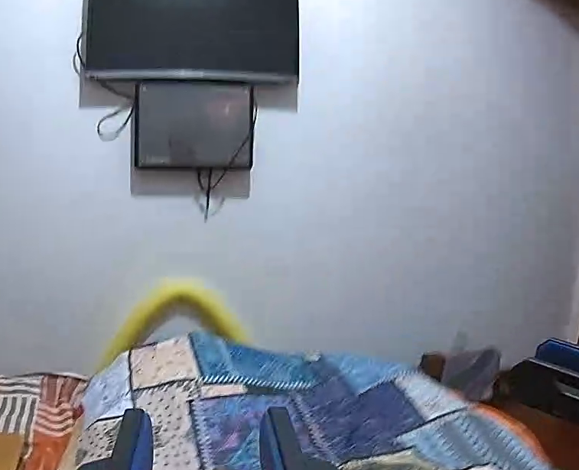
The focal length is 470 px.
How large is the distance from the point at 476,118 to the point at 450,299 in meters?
0.80

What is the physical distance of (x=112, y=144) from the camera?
148.7cm

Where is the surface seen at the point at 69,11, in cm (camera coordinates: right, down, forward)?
(-71.0, -80.7, 137.3)

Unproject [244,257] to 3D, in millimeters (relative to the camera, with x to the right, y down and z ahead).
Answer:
(-161, 79, 1683)

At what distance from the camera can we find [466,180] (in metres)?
1.94

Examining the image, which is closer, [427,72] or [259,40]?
[259,40]

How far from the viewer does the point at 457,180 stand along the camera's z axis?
1.92m

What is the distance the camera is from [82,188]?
1472mm

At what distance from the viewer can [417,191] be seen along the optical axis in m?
1.87

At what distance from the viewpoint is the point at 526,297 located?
7.117 feet

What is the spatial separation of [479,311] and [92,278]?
5.540 feet

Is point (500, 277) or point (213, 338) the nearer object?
point (213, 338)

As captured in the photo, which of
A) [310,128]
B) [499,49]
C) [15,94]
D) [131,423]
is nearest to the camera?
[131,423]

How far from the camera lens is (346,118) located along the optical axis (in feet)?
5.67

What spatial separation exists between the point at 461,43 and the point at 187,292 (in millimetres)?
1551

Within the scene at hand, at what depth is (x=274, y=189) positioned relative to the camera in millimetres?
1682

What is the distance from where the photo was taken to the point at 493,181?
198.7cm

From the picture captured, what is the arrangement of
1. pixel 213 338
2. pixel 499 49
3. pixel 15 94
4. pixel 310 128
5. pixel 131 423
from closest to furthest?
1. pixel 131 423
2. pixel 213 338
3. pixel 15 94
4. pixel 310 128
5. pixel 499 49

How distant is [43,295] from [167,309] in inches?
17.68

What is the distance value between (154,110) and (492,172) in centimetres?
144.6

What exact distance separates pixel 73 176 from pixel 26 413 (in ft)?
2.86

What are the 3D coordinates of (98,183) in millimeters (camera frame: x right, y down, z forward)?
(-635, -189, 1489)
